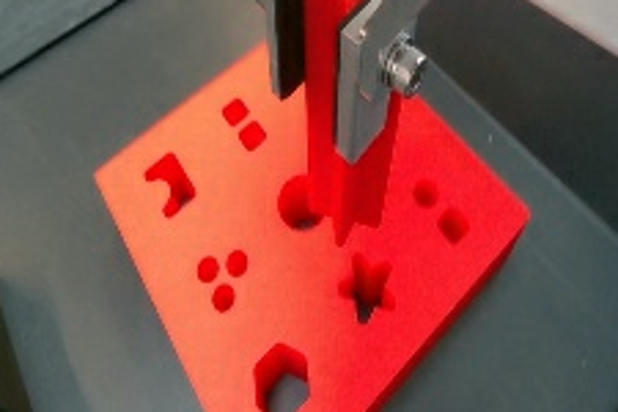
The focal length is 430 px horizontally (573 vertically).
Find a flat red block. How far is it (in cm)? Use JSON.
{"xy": [440, 284], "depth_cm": 27.5}
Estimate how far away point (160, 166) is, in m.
0.334
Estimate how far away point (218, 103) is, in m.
0.351
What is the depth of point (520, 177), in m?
0.363
